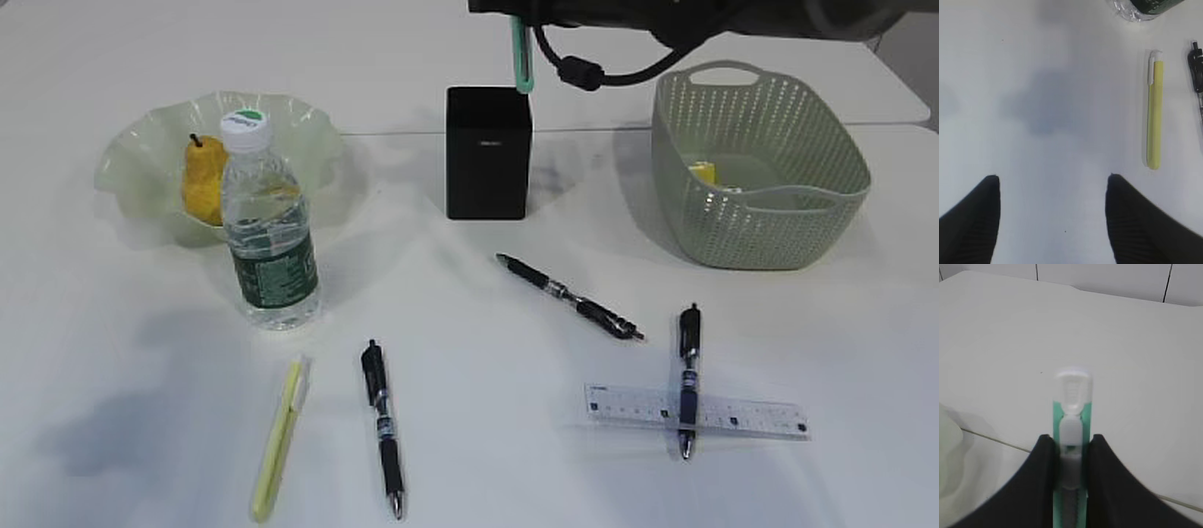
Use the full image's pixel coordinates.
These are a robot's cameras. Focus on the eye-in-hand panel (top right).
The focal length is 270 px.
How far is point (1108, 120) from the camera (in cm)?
28.8
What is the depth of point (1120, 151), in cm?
29.0
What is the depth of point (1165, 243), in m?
0.069
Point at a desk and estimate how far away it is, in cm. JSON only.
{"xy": [955, 82], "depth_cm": 25.0}
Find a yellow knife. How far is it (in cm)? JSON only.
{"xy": [1154, 110], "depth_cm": 29.6}
